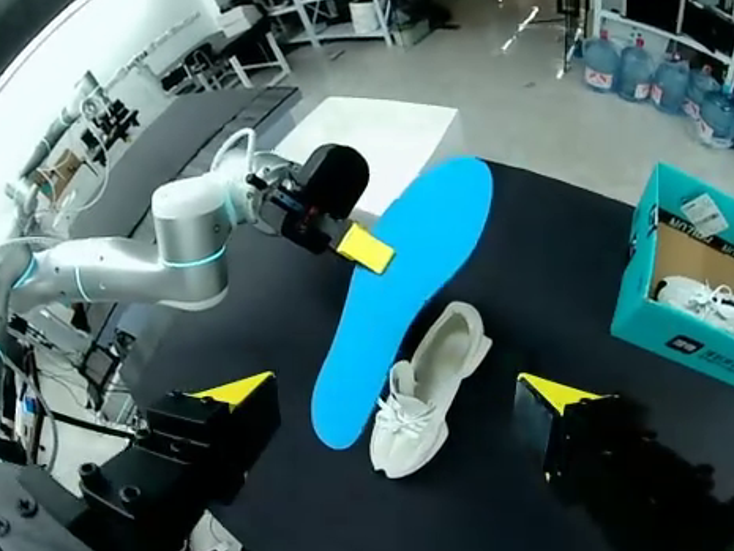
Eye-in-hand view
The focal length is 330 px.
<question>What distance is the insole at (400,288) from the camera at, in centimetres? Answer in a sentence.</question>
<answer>From the lens, the insole at (400,288) is about 24.3 centimetres away.</answer>
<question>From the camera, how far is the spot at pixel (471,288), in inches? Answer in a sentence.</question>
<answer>The spot at pixel (471,288) lies at roughly 22.6 inches from the camera.</answer>
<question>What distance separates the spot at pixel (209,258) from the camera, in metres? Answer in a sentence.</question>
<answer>The camera sees the spot at pixel (209,258) at a depth of 0.399 metres.</answer>
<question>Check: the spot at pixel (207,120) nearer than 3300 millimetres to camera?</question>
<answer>Yes.</answer>
